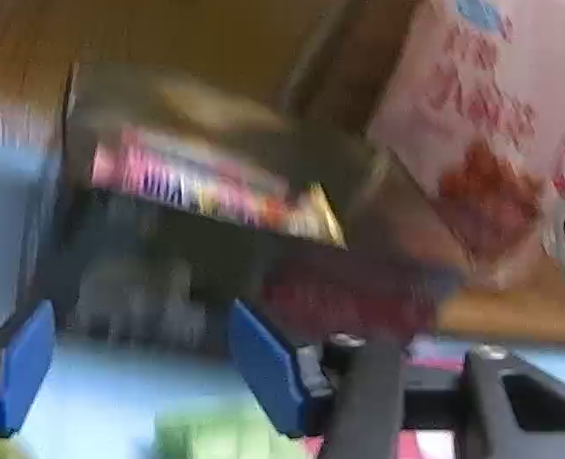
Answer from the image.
Question: depth check: the surface at <521, 214> beyond the surface at <229, 284>? Write 1 for yes and 0 for no.
Answer: 1

Question: From where the camera stands, is the surface at <353, 152> or the surface at <138, 118> closer? Use a full sentence.
Answer: Between the surface at <353, 152> and the surface at <138, 118>, the lens is nearest to the surface at <138, 118>.

Question: Range to the surface at <106, 78>? In inches, please. Use a full sentence.
Answer: Measured from the camera, the surface at <106, 78> is 12.4 inches away.

Question: What is the depth value of the surface at <229, 222>? In inches, please. Use a full sentence.
Answer: The distance between the camera and the surface at <229, 222> comes out to 9.9 inches.

